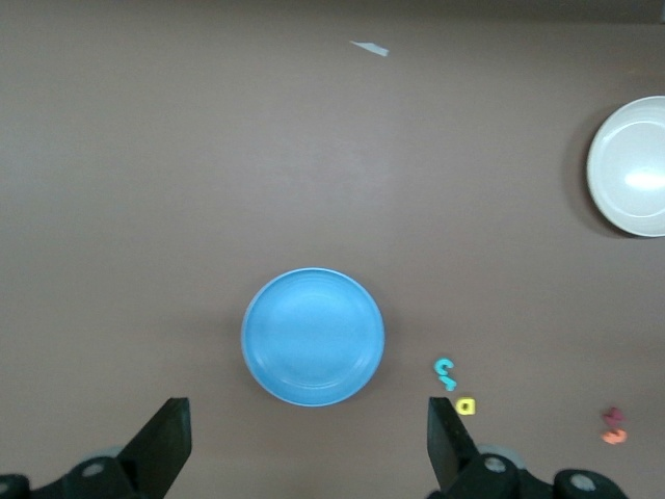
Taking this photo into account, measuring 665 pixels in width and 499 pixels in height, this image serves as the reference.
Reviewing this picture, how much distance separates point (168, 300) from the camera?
0.584 metres

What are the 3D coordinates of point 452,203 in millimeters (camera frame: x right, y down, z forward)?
(170, -74, 586)

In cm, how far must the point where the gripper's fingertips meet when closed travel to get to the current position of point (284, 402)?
46.6

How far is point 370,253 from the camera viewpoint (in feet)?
1.929

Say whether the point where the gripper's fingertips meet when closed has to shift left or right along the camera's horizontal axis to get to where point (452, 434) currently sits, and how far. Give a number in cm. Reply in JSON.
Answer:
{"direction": "right", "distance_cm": 4.6}

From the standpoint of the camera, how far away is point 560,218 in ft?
1.941

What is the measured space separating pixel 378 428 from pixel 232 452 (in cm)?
22.3

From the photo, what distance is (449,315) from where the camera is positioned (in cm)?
59.6

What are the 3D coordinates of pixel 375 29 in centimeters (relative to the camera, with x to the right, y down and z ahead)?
(5.7, -31.9, 56.8)

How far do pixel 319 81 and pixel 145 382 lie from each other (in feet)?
1.655

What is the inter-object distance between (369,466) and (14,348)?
1.811ft

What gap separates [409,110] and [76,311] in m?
0.564

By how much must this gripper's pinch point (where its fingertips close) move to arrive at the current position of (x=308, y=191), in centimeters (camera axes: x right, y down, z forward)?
(-2.9, -15.2, 41.6)

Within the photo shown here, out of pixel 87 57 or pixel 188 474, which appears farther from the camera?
pixel 188 474

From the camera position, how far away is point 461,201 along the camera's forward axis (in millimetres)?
586

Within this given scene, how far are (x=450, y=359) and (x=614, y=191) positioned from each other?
342 millimetres

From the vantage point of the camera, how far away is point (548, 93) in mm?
580

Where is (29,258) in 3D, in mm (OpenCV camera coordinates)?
(-441, 6, 575)

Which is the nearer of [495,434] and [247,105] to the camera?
[247,105]

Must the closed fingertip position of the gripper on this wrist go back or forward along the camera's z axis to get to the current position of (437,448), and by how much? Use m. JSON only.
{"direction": "back", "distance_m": 0.030}

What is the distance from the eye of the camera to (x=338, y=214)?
583 millimetres

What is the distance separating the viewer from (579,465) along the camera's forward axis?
2.022ft

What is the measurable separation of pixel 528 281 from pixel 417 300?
16.9 cm

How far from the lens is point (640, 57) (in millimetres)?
580
